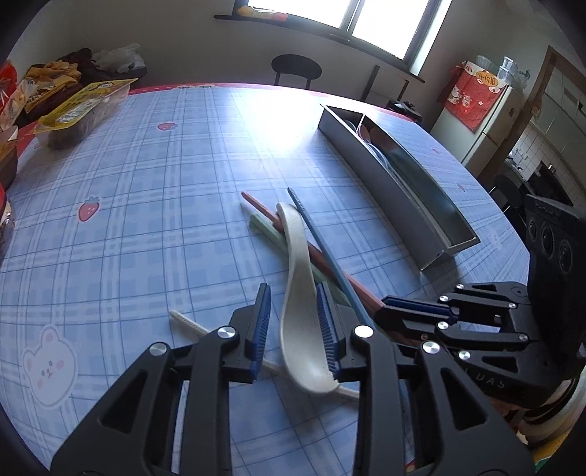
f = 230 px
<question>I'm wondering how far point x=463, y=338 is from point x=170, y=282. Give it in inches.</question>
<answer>About 7.3 inches.</answer>
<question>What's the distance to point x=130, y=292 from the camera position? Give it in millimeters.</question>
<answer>About 116 millimeters.</answer>
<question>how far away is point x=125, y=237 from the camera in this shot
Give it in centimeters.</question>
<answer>About 13.8 centimeters.</answer>
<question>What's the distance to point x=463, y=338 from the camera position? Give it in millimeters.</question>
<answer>About 91 millimeters.</answer>
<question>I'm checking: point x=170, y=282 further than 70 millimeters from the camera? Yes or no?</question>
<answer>Yes.</answer>
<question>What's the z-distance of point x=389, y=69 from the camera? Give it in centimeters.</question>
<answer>About 115.6 centimeters.</answer>
